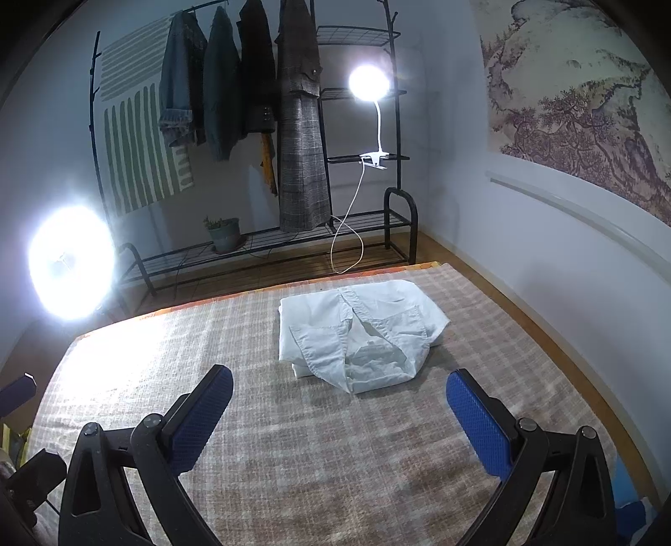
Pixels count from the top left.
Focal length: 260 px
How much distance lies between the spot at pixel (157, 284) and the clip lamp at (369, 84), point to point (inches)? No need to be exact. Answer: 58in.
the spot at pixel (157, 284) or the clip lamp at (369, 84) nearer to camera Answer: The clip lamp at (369, 84).
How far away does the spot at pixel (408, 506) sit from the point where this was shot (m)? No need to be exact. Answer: 0.20m.
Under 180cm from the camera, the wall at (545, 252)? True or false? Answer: True.
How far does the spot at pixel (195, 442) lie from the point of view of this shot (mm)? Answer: 69mm.
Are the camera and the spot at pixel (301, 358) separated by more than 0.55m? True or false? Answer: False.
